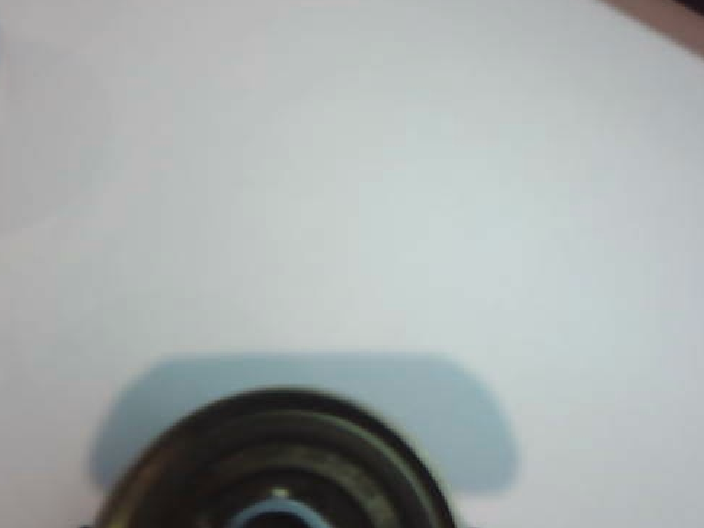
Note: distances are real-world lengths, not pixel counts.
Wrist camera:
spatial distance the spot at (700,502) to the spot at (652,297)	4.2 cm.
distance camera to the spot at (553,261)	14.7 cm.
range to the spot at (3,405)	13.7 cm.
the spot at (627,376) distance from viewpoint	13.7 cm.
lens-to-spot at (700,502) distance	12.7 cm.
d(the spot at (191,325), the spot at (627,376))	9.3 cm.
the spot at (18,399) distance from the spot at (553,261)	11.9 cm.
